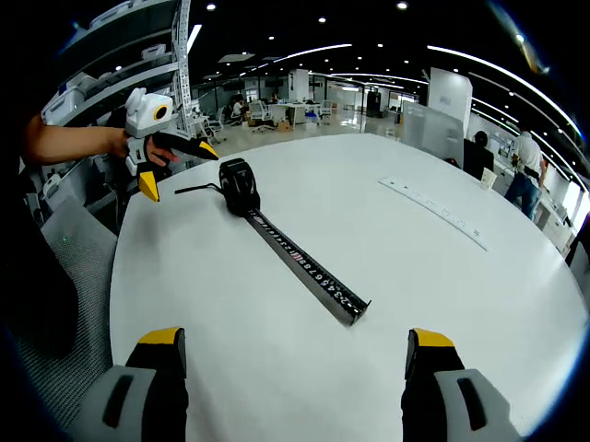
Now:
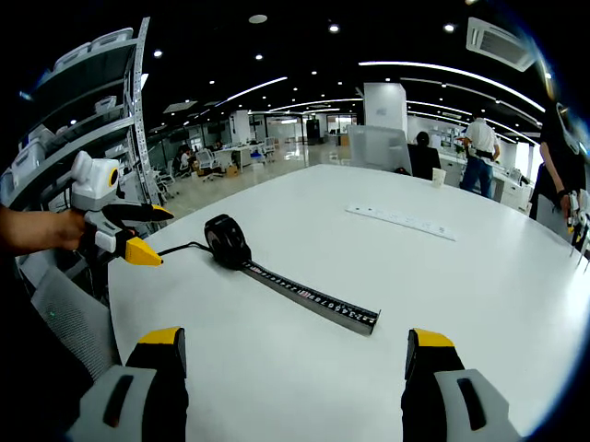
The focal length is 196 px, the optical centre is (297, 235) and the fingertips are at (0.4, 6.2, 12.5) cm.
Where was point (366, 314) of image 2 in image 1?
[353, 301]
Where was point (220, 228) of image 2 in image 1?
[231, 171]
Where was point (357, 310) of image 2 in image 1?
[345, 292]
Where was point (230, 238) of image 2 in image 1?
[238, 183]
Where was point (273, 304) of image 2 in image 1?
[265, 260]
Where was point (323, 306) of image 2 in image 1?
[310, 275]
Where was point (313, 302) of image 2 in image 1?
[302, 268]
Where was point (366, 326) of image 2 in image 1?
[348, 315]
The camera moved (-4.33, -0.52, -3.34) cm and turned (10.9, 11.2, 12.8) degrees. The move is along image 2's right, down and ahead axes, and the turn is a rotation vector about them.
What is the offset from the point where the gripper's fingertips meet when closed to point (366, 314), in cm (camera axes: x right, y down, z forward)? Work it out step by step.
Match in image 1: (353, 301)
Lens distortion: too large to triangulate
Estimated depth ~ 20.8 cm
Right of the camera ~ 8.2 cm
Down from the camera ~ 9.4 cm
Offset = (right, down, depth) - fingertips = (8.2, 9.4, 20.8) - (0.4, 6.2, 12.5) = (7.8, 3.2, 8.3) cm
Between the fingers? no
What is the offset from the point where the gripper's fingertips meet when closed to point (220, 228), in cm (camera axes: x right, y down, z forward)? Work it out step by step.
Match in image 1: (231, 171)
Lens distortion: small
With the camera's turn undone = (231, 171) rotated by (-10.9, -11.2, -12.8) degrees = (179, 227)
Shift in x = 179 - 220 = -41 px
Pixels from centre = 179 - 297 = -118 px
Depth = (focal length * move right - pixels from centre * move ahead) / shift = (196 * (-4.33) - (-118) * (-3.34)) / (-41) = (-848.68 - 394.12) / (-41) = -1242.8 / (-41) = 30.3 cm
Right of the camera ~ -12.5 cm
Down from the camera ~ -1.1 cm
Offset = (right, down, depth) - fingertips = (-12.5, -1.1, 30.3) - (0.4, 6.2, 12.5) = (-12.9, -7.3, 17.8) cm
Between the fingers? no
